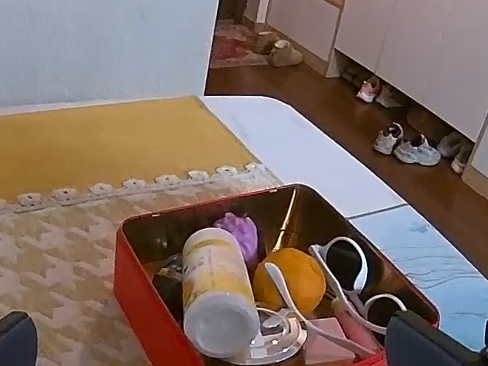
Q: How wide does the bottle @ x=219, y=324 measure? Give it in cm.
A: 4.1
